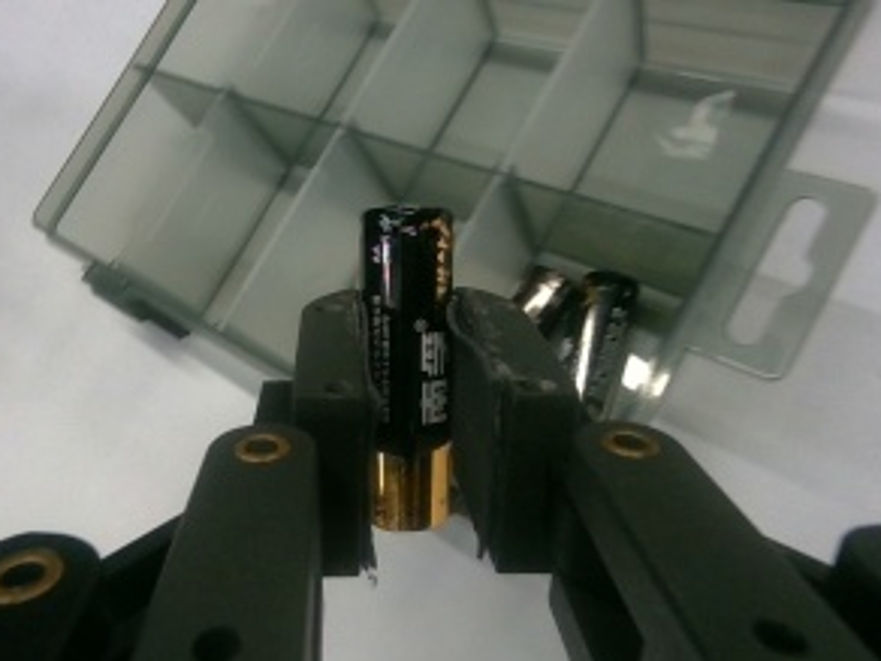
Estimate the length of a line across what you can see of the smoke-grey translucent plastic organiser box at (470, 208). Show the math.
True size ≈ 22.4 cm
Opposite edges: (40, 208), (870, 208)
Apparent size = 870 - 40 = 830 px
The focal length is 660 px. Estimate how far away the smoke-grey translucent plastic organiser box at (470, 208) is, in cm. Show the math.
Distance from the camera = focal length × true size / apparent size = 660 × 22.4 / 830 = 17.8 cm
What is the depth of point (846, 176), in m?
0.157
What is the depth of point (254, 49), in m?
0.204
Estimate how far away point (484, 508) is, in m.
0.082
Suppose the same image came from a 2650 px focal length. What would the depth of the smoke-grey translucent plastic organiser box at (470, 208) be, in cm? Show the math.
Distance from the camera = focal length × true size / apparent size = 2650 × 22.4 / 830 = 71.5 cm
